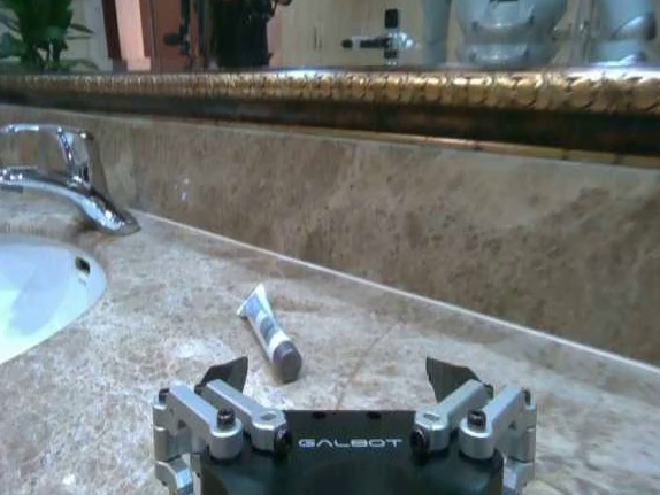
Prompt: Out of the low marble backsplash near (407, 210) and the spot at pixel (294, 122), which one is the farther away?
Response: the spot at pixel (294, 122)

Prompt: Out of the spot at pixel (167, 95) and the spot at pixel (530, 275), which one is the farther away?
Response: the spot at pixel (167, 95)

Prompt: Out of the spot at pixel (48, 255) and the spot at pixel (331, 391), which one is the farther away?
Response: the spot at pixel (48, 255)

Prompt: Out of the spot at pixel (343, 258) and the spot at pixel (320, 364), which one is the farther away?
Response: the spot at pixel (343, 258)

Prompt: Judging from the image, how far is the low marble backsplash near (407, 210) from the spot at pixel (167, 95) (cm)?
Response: 40.4 centimetres

